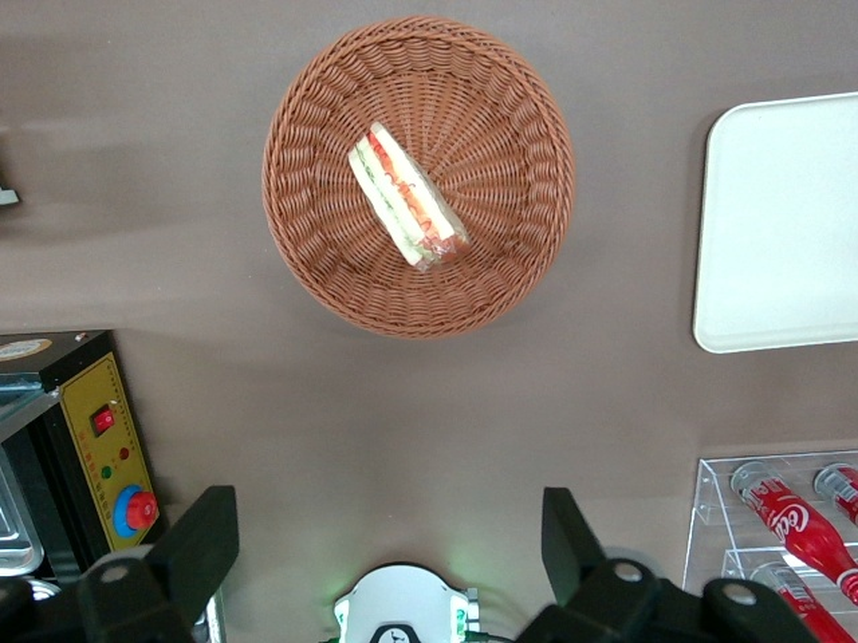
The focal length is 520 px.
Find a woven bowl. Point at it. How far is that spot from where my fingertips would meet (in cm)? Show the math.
Where the fingertips would meet: at (393, 494), depth ≈ 16.3 cm
Woven bowl: at (457, 97), depth ≈ 49.3 cm
Ahead = object depth − fingertip depth = 49.3 − 16.3 = 33.0 cm
Right of the fingertips ≈ 3.6 cm
Down from the fingertips ≈ -27.3 cm
Total distance = √(ahead² + right² + down²) = √(33.0² + 3.6² + (-27.3)²) = 43.0 cm
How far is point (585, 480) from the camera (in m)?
0.665
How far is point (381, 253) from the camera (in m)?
0.549
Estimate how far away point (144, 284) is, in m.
0.573
